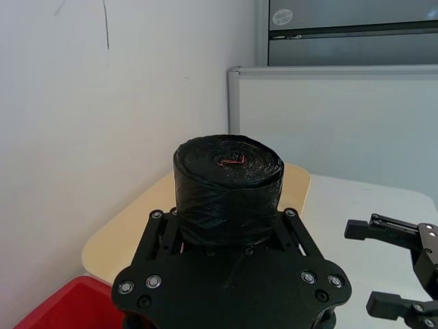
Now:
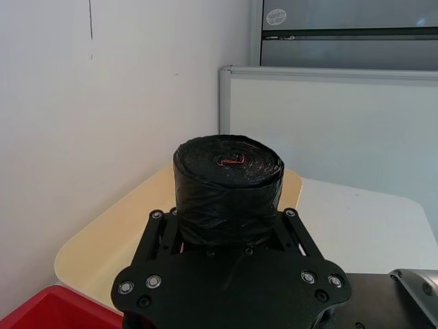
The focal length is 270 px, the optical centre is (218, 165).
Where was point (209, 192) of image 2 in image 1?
on the gripper
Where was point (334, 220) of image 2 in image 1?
[343, 215]
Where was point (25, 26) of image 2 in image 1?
[52, 45]
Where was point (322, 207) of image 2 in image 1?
[331, 202]
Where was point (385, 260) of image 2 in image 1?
[393, 252]
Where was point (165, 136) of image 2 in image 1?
[178, 138]
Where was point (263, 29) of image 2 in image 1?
[270, 29]
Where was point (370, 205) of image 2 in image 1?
[380, 200]
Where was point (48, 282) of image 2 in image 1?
[76, 273]
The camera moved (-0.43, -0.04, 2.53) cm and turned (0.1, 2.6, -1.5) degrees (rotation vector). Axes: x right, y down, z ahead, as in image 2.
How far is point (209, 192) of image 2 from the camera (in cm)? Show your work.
Match in image 1: it moves with the camera, so can't triangulate
Estimated depth: about 12.2 cm
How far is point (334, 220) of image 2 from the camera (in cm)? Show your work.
Match in image 1: (343, 215)
Lens distortion: small
With the camera's turn undone = (343, 215) rotated by (-0.1, -2.6, 1.5) degrees = (327, 218)
Disparity in x = 327 - 334 = -7 px, too small to triangulate
Estimated depth: about 58.5 cm
